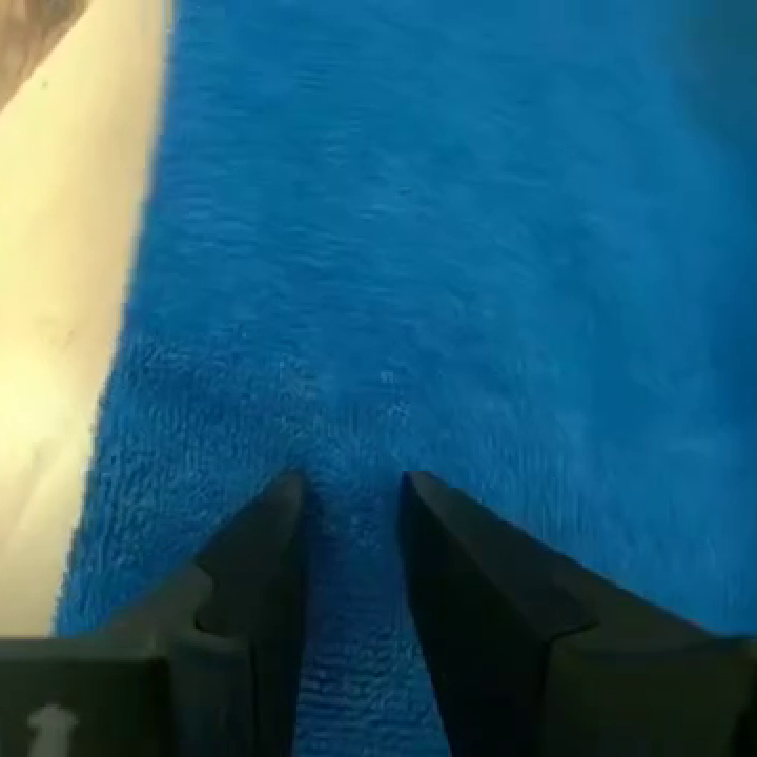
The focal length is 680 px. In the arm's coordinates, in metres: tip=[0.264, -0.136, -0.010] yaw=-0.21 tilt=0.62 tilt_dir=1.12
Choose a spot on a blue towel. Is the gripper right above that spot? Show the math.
Blue towel: at (512, 316)
Spot straight below the gripper: (348, 504)
Error right in the image ≈ 0.028 m
Error up in the image ≈ 0.032 m
Image right, in the arm's axes = (cos(yaw), sin(yaw)) = (cos(-0.21), sin(-0.21)) = (0.978, -0.208)
Image up, in the arm's axes = (-sin(yaw), cos(yaw)) = (0.208, 0.978)
Move = error right * image right + error up * image up = 0.028 * (0.978, -0.208) + 0.032 * (0.208, 0.978) = (0.034, 0.025) m
New position = tip + move = (0.264, -0.136) + (0.034, 0.025) = (0.298, -0.111) m
Length of the move = sqrt(0.034^2 + 0.025^2) = 0.042 m
Lined up (within 0.02 m)? 0.042 >= 0.02, so no
